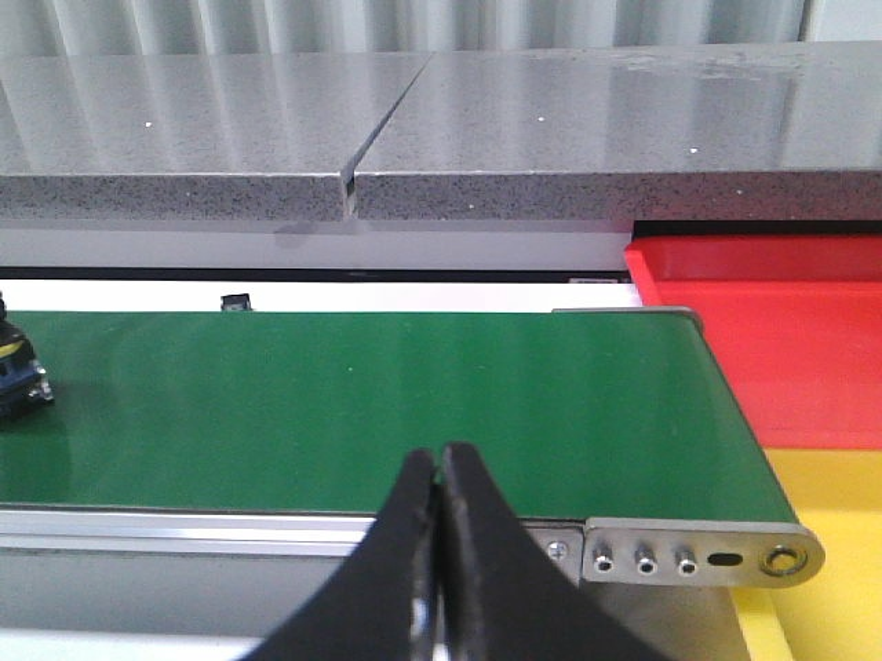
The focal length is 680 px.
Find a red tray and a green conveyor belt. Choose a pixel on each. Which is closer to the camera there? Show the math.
Red tray: pixel (788, 306), depth ≈ 50.1 cm
Green conveyor belt: pixel (598, 413), depth ≈ 29.2 cm
Depths: 29.2 < 50.1
Closer to the camera: green conveyor belt
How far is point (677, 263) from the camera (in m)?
0.53
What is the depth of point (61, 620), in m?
0.29
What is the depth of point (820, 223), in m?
0.51
